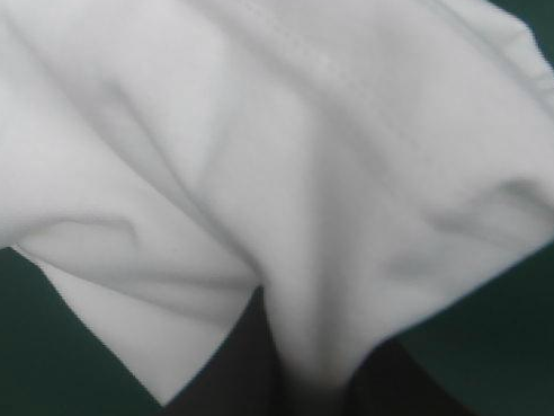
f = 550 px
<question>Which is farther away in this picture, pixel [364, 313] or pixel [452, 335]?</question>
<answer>pixel [452, 335]</answer>
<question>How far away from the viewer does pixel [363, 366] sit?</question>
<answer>8.7 centimeters</answer>
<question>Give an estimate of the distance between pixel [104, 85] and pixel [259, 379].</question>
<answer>8.4 centimeters</answer>
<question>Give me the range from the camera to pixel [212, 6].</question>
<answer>12.8 centimeters</answer>
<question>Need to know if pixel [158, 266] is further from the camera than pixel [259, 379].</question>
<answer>yep</answer>
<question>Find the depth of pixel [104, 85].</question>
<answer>13.5 centimeters</answer>
